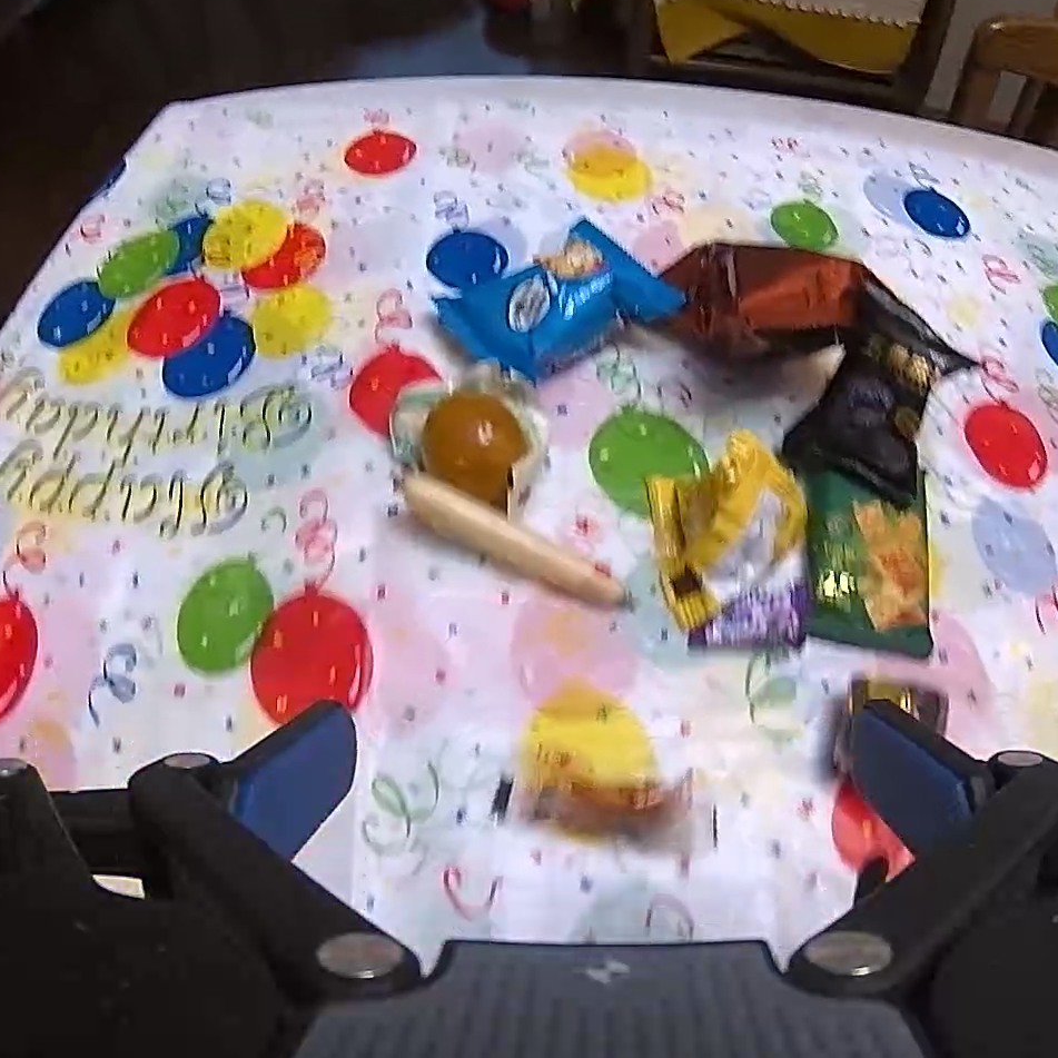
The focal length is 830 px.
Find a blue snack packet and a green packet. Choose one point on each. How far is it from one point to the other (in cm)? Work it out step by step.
Blue snack packet: pixel (536, 319), depth ≈ 31.6 cm
Green packet: pixel (864, 545), depth ≈ 28.9 cm
Difference across the image ≈ 14.8 cm
Depth difference = 31.6 − 28.9 = 2.7 cm
Total distance = √(difference across the image² + depth difference²) = √(14.8² + 2.7²) = 15.0 cm
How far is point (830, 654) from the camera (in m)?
0.275
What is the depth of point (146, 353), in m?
0.321
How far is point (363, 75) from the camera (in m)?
1.854
